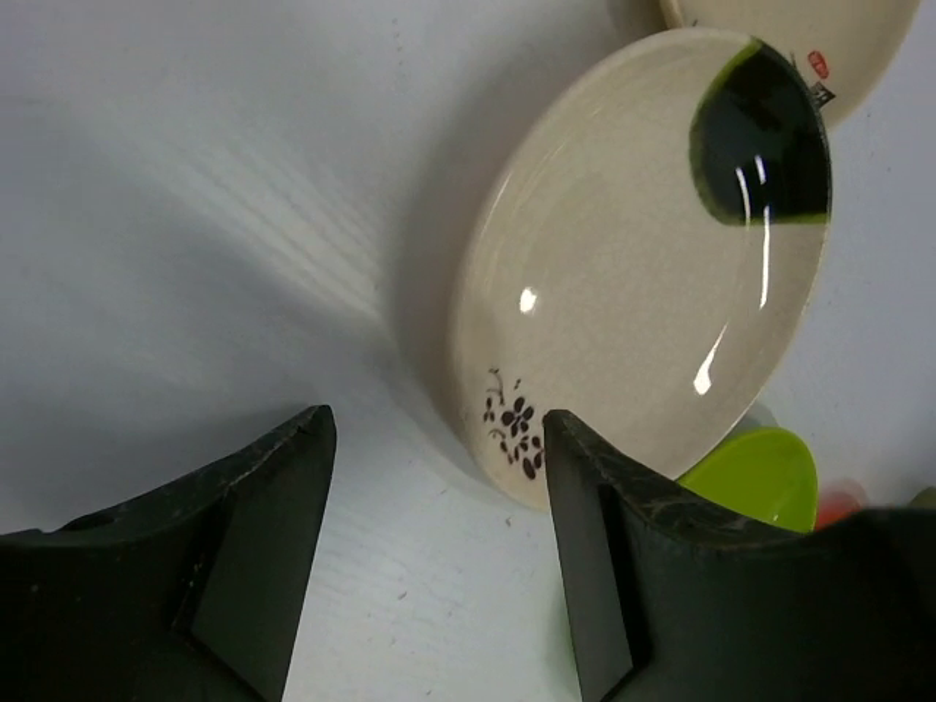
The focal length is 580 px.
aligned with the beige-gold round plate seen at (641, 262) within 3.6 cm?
No
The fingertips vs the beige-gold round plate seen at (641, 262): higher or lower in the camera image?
Lower
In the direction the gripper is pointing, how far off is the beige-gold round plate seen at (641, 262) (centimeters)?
About 6.2 cm
